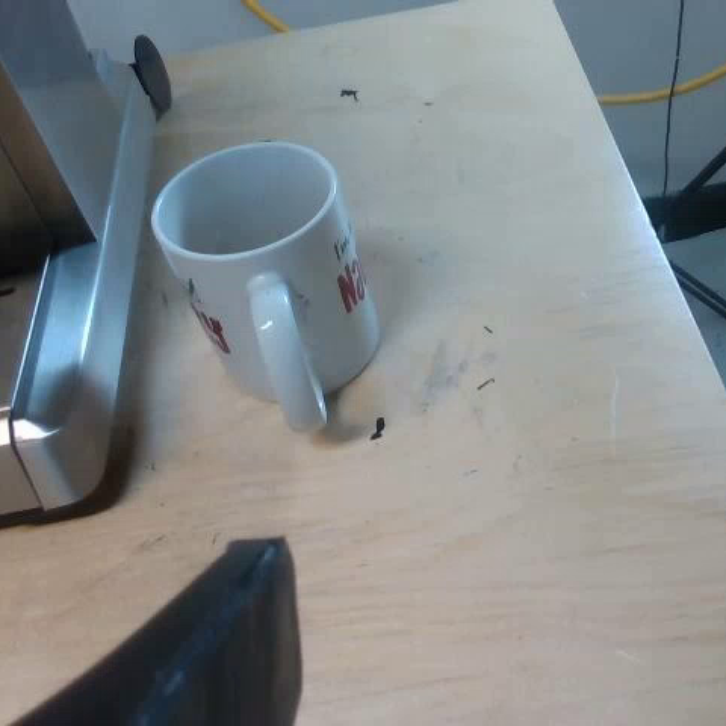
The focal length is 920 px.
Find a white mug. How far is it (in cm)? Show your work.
Location: (271, 273)
Edges: (219, 152), (337, 389)
Span in the image = √((337 − 219)² + (389 − 152)²) = 265 px
Physical span ≈ 12.2 cm
Distance from the camera = focal length × physical span / span in the image = 920 × 12.2 / 265 = 42.4 cm
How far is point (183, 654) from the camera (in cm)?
8.5
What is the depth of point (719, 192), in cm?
150.3
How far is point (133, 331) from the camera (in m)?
0.495
